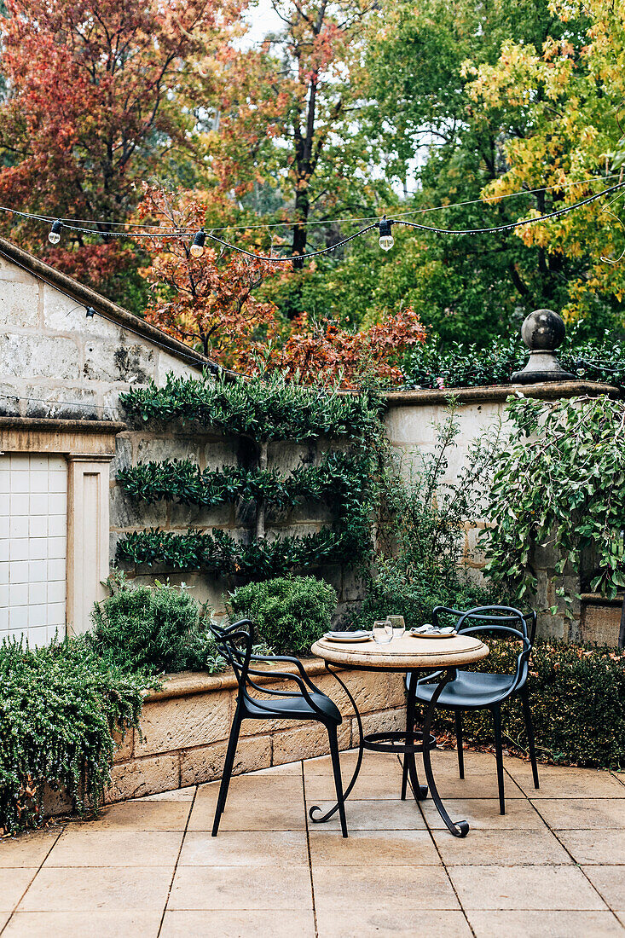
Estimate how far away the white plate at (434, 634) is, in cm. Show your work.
Opposite edges: (409, 633), (457, 633)
Actual size ≈ 24.8 cm
Size in the image = 457 − 409 = 48 px
Focal length ≈ 850 px
Distance = focal length × actual size / size in the image = 850 × 24.8 / 48 = 439.2 cm
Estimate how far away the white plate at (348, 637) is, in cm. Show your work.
Opposite edges: (324, 637), (372, 636)
Actual size ≈ 24.5 cm
Size in the image = √((372 − 324)² + (637 − 636)²) = 48 px
Distance = focal length × actual size / size in the image = 850 × 24.5 / 48 = 433.9 cm
